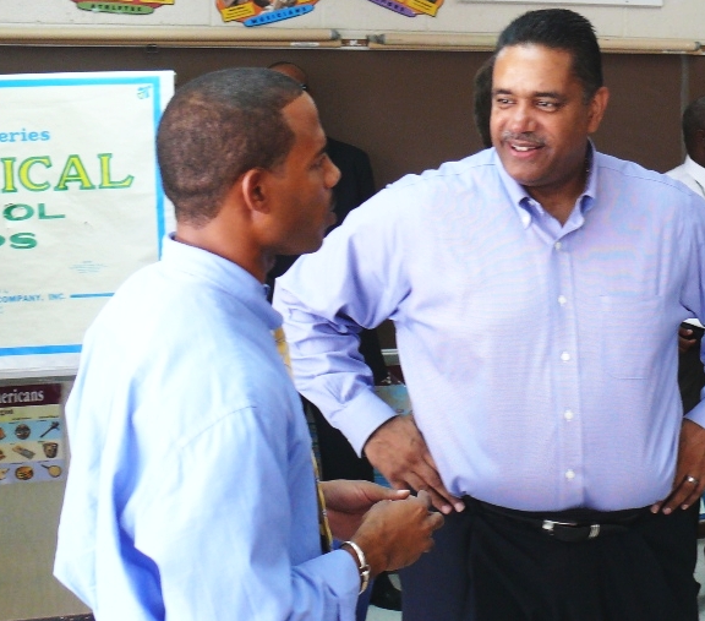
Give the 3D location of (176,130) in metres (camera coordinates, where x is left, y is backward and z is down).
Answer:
(0.19, -1.25, -0.20)

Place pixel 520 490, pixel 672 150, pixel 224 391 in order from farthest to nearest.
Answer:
pixel 672 150 > pixel 520 490 > pixel 224 391

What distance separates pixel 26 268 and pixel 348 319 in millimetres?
2082

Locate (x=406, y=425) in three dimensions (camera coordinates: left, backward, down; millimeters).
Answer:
(-93, -1913, 196)

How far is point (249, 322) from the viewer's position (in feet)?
4.02

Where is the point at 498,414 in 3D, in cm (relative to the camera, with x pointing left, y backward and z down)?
(-24, -182, 17)

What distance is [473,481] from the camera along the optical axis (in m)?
1.83

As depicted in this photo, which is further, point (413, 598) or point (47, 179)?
point (47, 179)

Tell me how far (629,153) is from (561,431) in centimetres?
314

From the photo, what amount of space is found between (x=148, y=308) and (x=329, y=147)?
3.14m

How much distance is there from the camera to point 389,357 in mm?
4557

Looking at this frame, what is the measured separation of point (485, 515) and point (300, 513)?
26.6 inches

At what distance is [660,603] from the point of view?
6.03 ft

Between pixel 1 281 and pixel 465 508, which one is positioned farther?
pixel 1 281

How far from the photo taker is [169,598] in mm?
1122

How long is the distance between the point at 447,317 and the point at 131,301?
2.46ft

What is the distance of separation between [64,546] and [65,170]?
2657 millimetres

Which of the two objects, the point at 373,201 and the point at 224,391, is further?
the point at 373,201

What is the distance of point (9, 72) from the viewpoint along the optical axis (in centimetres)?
410

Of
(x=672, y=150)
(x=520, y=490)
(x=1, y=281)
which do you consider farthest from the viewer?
(x=672, y=150)

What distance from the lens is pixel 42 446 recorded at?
4321 millimetres

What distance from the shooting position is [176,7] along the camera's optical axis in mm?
4245

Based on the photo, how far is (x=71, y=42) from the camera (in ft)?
13.6
